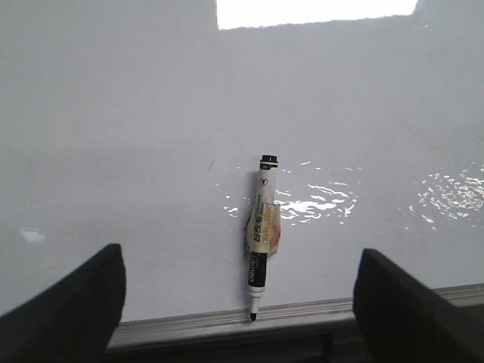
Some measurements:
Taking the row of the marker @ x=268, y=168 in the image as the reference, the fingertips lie below it.
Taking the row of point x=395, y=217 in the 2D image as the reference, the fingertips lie below it.
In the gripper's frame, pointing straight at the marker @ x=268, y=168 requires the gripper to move down.
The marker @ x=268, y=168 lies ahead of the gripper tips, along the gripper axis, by 18.3cm.
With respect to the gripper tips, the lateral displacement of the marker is 2.4cm right.
